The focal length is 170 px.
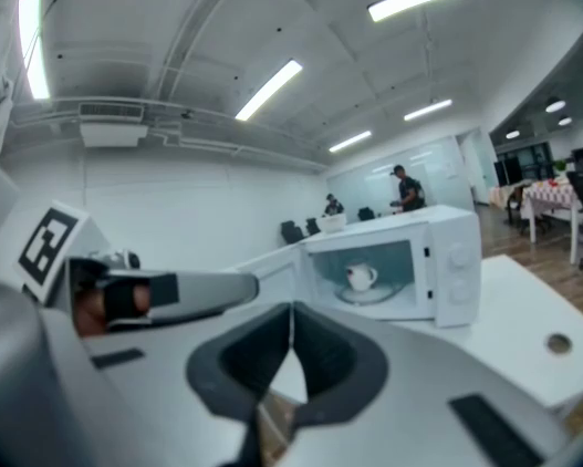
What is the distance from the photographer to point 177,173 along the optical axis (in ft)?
8.733

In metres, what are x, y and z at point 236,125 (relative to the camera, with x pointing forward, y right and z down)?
(3.228, -1.252, -2.420)

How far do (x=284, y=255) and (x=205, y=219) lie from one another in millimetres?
2991

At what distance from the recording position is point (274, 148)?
13.182 ft

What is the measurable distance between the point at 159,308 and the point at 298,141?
5272mm

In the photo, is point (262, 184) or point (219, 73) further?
point (262, 184)

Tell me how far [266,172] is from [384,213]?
3746mm

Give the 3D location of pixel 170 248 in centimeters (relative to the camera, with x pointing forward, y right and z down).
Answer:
(244.7, -201.8, 27.3)

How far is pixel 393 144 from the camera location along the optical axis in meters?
4.285

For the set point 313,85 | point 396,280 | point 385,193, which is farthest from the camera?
point 385,193

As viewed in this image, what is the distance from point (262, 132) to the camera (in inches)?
148.34

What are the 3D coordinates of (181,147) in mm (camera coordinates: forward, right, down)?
(2749, -2209, -1698)

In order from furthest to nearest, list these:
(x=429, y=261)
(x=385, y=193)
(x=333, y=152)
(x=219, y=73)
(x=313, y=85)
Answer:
(x=333, y=152), (x=385, y=193), (x=313, y=85), (x=219, y=73), (x=429, y=261)

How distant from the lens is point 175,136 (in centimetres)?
216.8

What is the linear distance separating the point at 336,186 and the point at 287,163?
208.8 centimetres

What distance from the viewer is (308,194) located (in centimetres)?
518.4

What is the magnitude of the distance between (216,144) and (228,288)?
3.365m

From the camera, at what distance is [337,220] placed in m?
0.470

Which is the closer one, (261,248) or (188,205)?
(188,205)

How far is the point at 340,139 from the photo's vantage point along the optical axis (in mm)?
4932

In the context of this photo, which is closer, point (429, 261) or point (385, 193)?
point (429, 261)

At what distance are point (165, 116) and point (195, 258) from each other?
2.506 metres

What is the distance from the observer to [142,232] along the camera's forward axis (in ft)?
7.071
